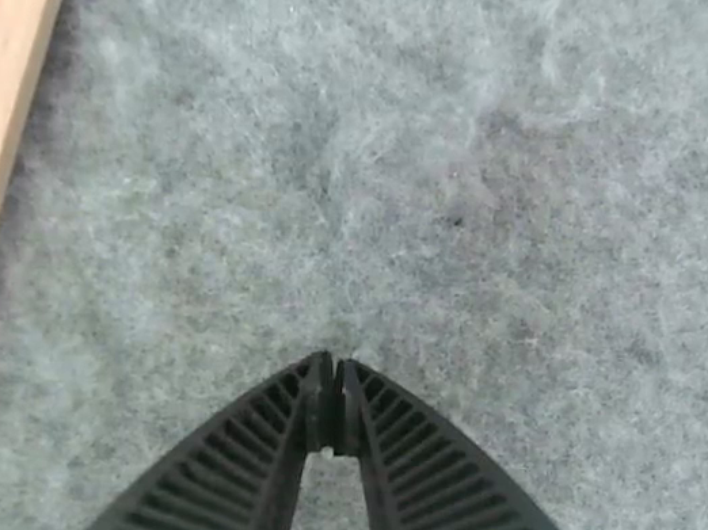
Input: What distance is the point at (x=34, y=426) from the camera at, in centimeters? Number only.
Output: 12.7
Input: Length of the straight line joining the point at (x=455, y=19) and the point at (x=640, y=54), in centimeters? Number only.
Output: 5.7
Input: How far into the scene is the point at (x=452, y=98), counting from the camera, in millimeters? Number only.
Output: 158
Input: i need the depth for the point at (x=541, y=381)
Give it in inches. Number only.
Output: 6.1
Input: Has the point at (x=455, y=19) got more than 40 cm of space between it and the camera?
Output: no
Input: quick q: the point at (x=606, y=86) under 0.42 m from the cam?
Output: yes
